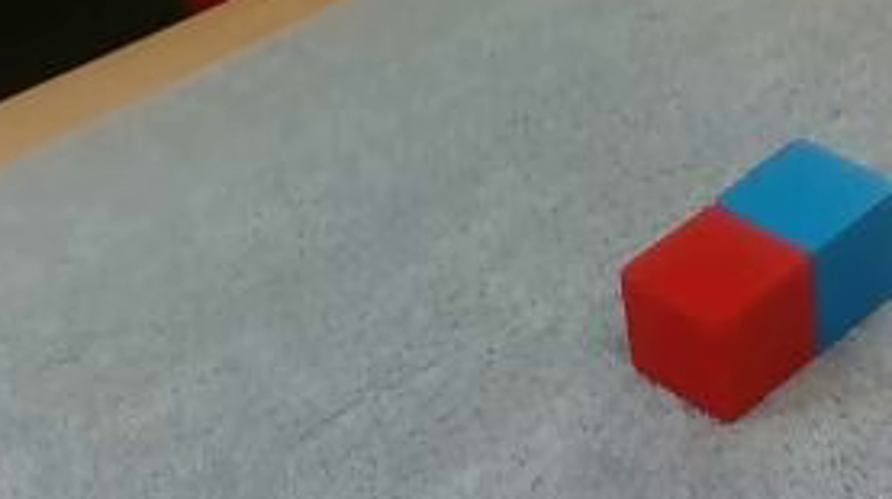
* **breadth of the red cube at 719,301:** 2.2 inches
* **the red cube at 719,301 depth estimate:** 21.4 inches
